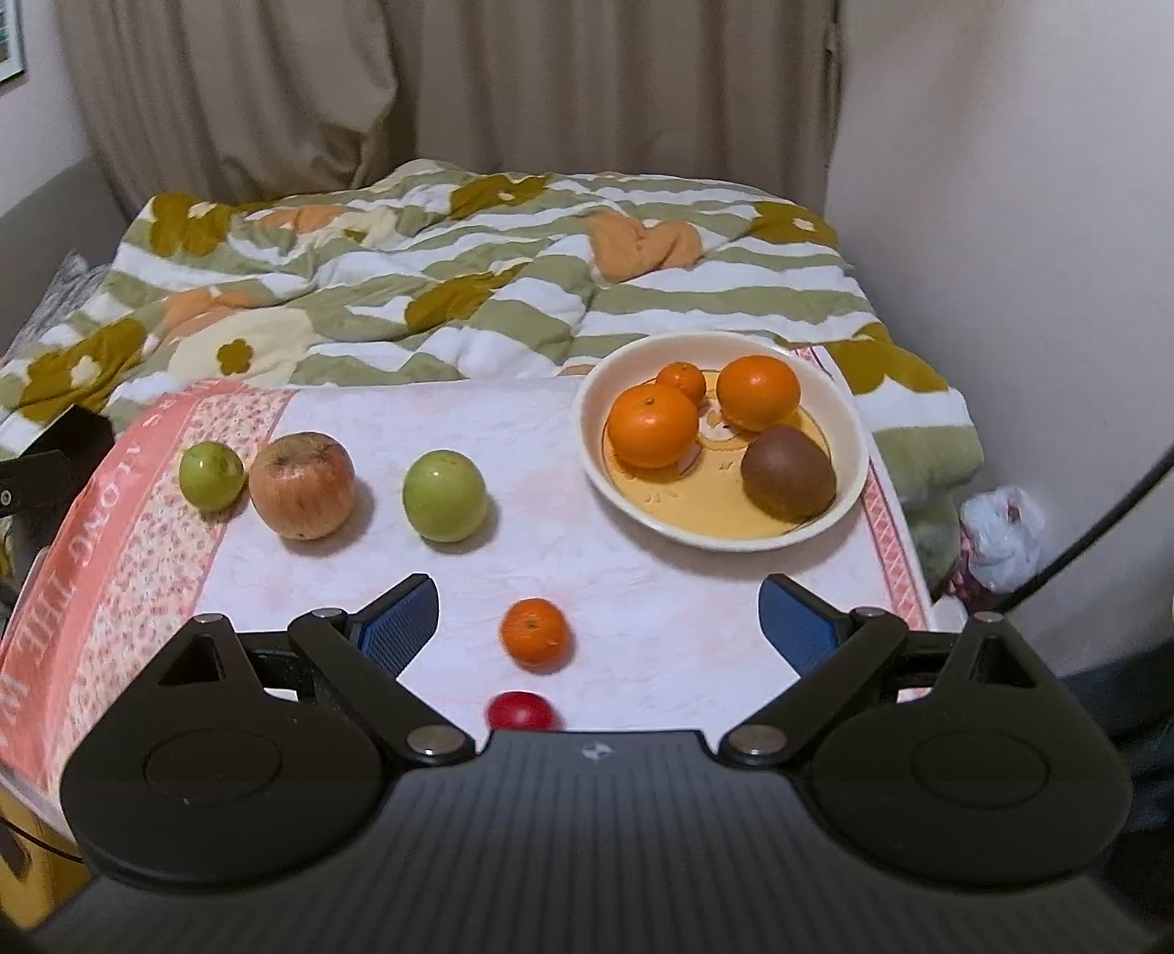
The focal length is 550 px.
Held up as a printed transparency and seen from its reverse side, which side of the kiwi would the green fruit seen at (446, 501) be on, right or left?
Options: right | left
right
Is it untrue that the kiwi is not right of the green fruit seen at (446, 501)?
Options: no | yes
yes
